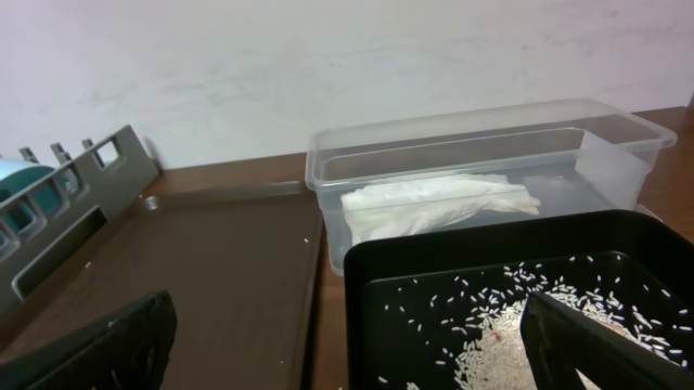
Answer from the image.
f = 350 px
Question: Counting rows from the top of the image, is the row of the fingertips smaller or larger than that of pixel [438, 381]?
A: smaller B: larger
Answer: A

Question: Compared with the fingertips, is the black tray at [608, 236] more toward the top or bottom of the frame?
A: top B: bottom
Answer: A

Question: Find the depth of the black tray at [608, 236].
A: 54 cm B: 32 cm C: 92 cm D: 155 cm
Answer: B

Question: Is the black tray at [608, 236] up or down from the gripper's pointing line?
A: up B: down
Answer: B

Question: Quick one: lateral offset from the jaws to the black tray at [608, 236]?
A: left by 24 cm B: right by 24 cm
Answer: B

